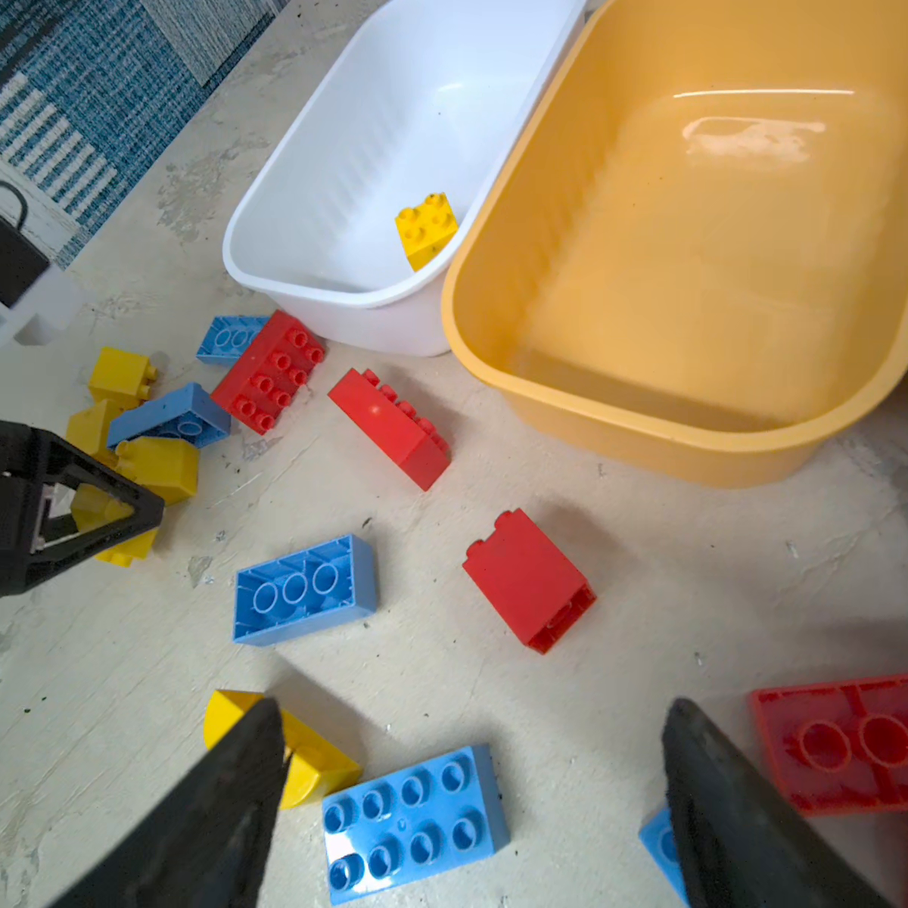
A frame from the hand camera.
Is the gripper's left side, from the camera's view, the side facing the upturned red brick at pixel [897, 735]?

No.

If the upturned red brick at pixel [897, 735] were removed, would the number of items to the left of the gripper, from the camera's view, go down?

No.

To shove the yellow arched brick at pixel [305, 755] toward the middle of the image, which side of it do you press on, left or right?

Left.

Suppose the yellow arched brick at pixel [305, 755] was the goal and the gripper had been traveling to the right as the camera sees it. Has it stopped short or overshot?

Overshot.

